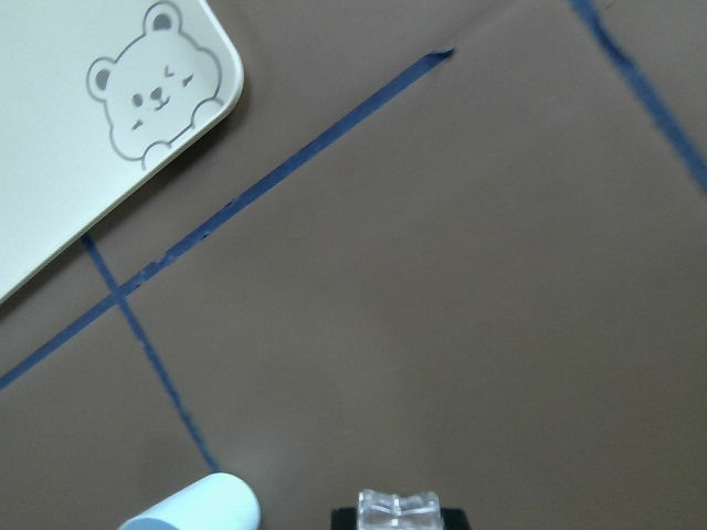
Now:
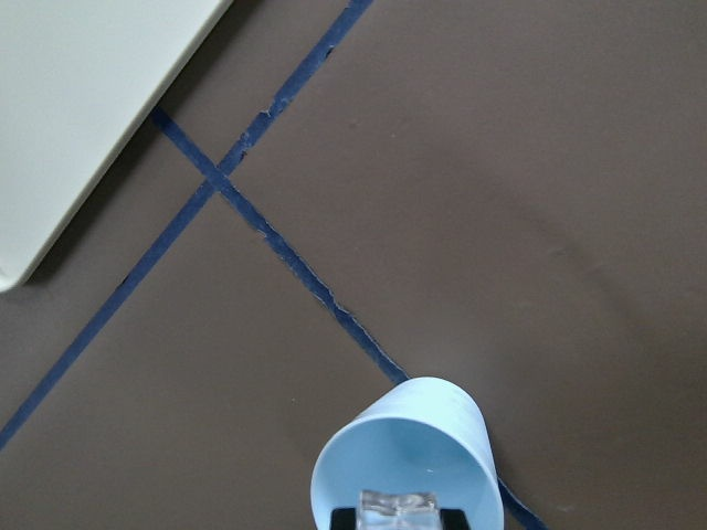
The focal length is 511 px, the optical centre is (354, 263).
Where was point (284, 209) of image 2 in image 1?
[159, 331]
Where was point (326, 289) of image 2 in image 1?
[177, 394]
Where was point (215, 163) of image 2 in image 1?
[119, 285]
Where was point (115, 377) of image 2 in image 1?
[27, 410]
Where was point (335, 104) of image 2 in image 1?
[203, 271]
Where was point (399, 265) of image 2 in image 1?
[226, 393]
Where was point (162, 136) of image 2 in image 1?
[86, 254]
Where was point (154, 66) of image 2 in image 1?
[87, 204]
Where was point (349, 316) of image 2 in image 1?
[189, 417]
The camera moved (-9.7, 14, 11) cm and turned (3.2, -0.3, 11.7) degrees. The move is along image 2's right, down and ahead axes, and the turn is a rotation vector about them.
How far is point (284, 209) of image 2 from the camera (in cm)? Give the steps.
Same point in image 1: (159, 331)
Lens distortion: small
Without the rotation = (159, 331) rotated by (-3.2, 0.3, -11.7) degrees = (181, 398)
Shift in y = 398 − 209 = 189 px
Pixels from centre = 398 − 263 = 135 px
Depth = (focal length × move down − pixels from centre × move ahead) ÷ shift = (511 × 14 − 135 × 11) ÷ 189 = (7154 − 1485) ÷ 189 = 5669 ÷ 189 = 30.0 cm
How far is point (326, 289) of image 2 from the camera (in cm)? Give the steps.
Same point in image 1: (177, 394)
Lens distortion: small
Without the rotation = (177, 394) rotated by (-3.2, 0.3, -11.7) degrees = (210, 458)
Shift in y = 458 − 289 = 169 px
Pixels from centre = 458 − 263 = 195 px
Depth = (focal length × move down − pixels from centre × move ahead) ÷ shift = (511 × 14 − 195 × 11) ÷ 169 = (7154 − 2145) ÷ 169 = 5009 ÷ 169 = 29.6 cm
